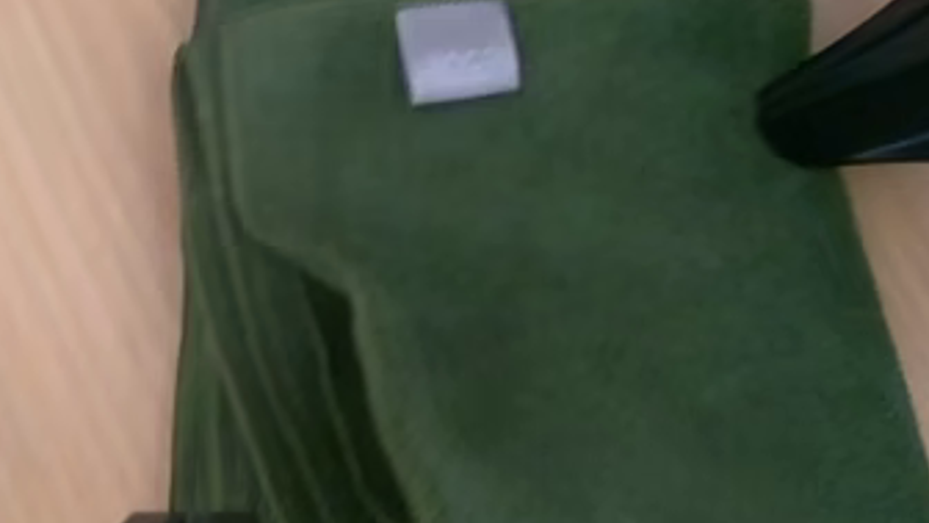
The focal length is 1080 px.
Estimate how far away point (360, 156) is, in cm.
28.3
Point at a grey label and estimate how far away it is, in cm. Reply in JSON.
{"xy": [457, 42], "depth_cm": 28.9}
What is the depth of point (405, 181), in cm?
28.3
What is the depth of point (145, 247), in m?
0.292
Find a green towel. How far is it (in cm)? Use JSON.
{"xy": [543, 380], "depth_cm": 26.8}
